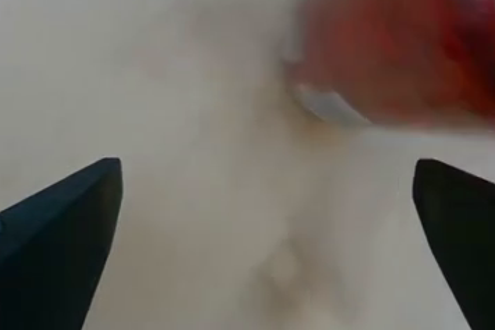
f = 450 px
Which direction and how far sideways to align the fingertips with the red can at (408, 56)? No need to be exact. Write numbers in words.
thirty-three millimetres to the right
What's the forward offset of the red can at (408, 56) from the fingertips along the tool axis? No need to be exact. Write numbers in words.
seven millimetres
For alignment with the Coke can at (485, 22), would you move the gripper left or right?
right
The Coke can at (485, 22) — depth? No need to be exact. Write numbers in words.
eighty-two millimetres
